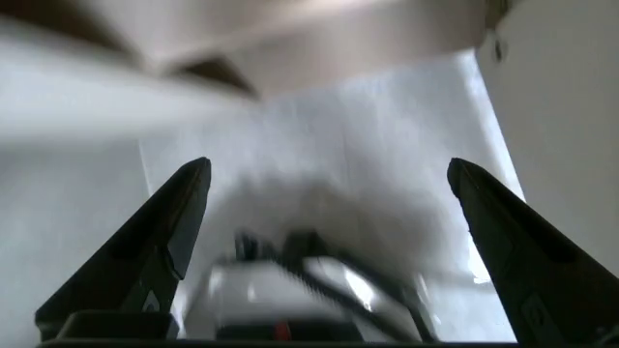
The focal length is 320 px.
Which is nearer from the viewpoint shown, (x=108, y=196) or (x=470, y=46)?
(x=470, y=46)

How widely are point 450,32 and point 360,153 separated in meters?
0.289

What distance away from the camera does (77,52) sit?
270 millimetres

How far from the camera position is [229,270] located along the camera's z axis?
54.9 cm

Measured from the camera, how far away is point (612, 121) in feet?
0.733

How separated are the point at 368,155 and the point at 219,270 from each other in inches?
15.07

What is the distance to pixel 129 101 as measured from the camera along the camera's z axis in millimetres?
412

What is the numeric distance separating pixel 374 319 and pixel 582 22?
429mm

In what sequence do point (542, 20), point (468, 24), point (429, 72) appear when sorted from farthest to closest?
point (429, 72), point (468, 24), point (542, 20)

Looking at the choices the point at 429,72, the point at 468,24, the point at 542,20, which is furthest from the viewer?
the point at 429,72

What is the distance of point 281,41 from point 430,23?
0.258 metres

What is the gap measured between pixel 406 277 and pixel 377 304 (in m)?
0.253

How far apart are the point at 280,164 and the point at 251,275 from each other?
0.294 metres

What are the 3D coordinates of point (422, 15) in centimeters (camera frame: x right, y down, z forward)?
(18.7, -25.6, 51.4)

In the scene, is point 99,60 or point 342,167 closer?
point 99,60

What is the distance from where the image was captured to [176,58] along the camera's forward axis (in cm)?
34.2

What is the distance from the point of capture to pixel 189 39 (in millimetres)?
334

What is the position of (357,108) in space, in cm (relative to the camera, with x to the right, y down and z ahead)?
(10.8, -13.8, 68.9)

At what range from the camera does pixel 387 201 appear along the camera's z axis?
0.695 meters

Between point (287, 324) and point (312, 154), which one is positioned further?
point (312, 154)

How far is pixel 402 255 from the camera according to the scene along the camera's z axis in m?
0.702

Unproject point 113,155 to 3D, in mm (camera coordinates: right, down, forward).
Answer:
(-474, -42, 770)

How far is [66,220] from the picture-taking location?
65.4 centimetres
